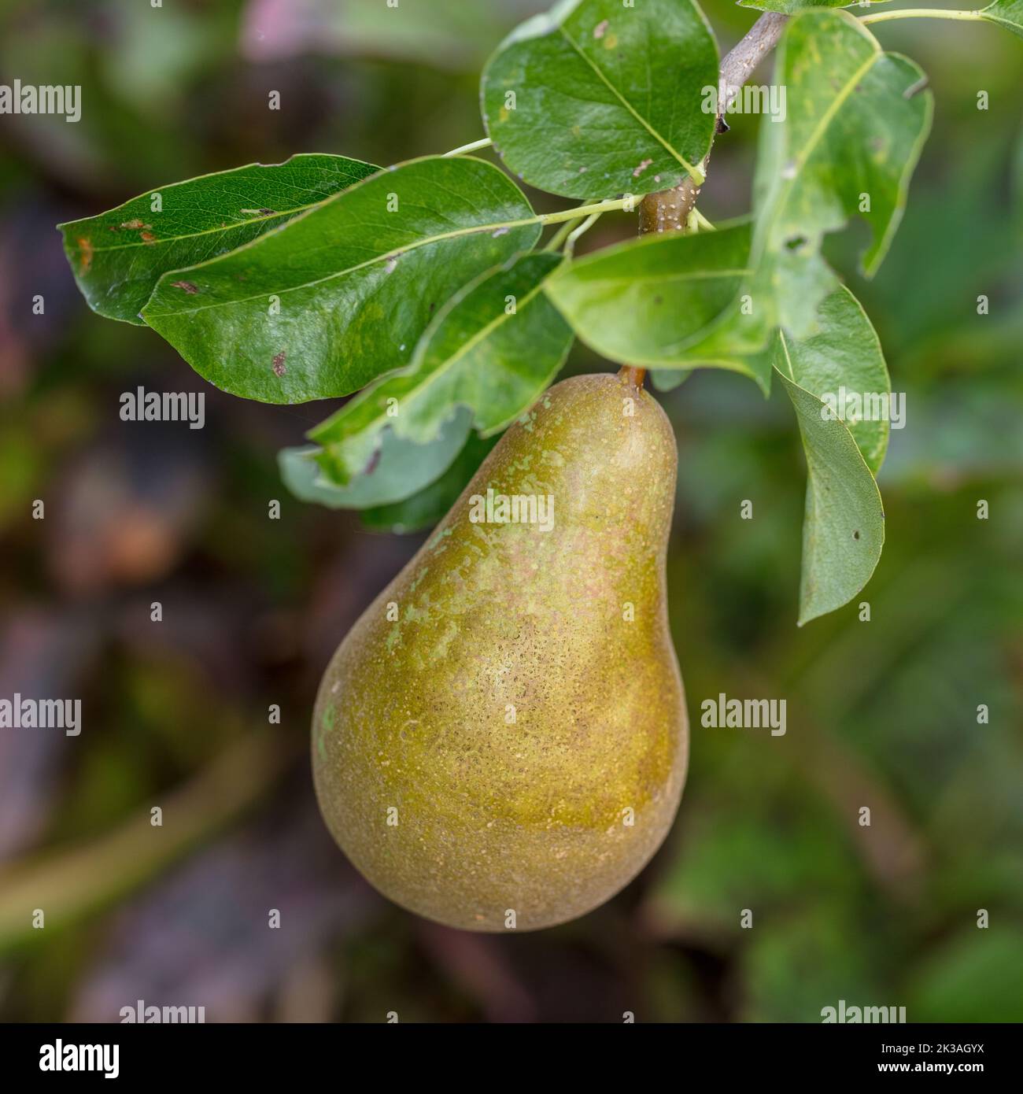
Input: What's the camera depth reading for the large green leaf @ x=342, y=281, in centimeters?
Output: Around 31.7 centimeters
Input: Please tell me the depth of the pear @ x=518, y=681 as seen from the camera. (in centimeters)
Output: Around 32.2 centimeters
Input: how far is the pear @ x=518, y=681 from the large green leaf @ x=342, y=281 in real life
(in centimeters)
Output: Around 8.1 centimeters
Input: For this image, determine the depth of point x=538, y=462. (in centimeters)
Output: Around 33.7 centimeters
Input: Could you estimate how far point x=518, y=362 is from the camera, in centimeters?
Output: Around 29.4 centimeters
Input: Which is closer to where the photo was taken from, point x=866, y=184 or point x=563, y=675?
Output: Point x=866, y=184
